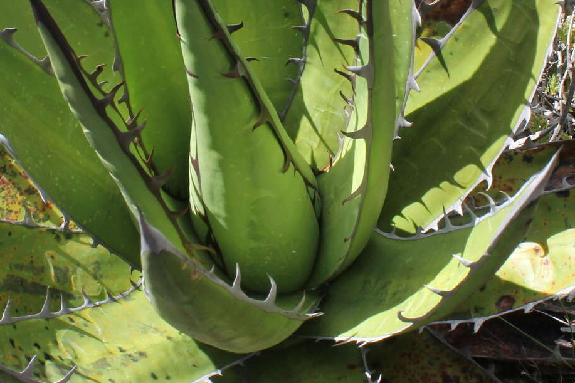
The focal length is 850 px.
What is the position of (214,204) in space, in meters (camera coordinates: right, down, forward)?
(-0.12, 0.02, 1.34)

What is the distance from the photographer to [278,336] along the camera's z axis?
1339 millimetres

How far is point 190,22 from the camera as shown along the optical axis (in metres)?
1.09

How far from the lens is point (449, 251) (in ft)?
4.16

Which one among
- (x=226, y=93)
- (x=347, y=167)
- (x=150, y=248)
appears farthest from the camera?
(x=347, y=167)

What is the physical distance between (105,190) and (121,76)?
191 mm

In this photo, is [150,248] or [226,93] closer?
[150,248]

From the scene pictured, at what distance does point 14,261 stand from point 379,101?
0.69m

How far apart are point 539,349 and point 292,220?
54 cm

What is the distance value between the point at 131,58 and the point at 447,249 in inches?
23.5

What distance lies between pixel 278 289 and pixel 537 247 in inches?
16.6

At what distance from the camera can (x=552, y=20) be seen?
134 cm

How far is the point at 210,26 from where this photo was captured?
110 centimetres

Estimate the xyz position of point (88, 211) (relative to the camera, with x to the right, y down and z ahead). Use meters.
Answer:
(-0.33, 0.03, 1.38)

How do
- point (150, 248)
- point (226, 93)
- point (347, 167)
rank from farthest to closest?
point (347, 167)
point (226, 93)
point (150, 248)

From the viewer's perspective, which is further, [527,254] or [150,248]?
[527,254]

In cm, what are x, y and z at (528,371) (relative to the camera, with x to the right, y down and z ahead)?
(48, 36, 179)

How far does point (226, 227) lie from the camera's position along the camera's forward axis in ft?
4.47

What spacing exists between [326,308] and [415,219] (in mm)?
213

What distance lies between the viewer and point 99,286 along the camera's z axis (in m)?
1.51

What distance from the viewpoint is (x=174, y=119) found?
149 cm

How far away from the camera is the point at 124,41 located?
139 cm
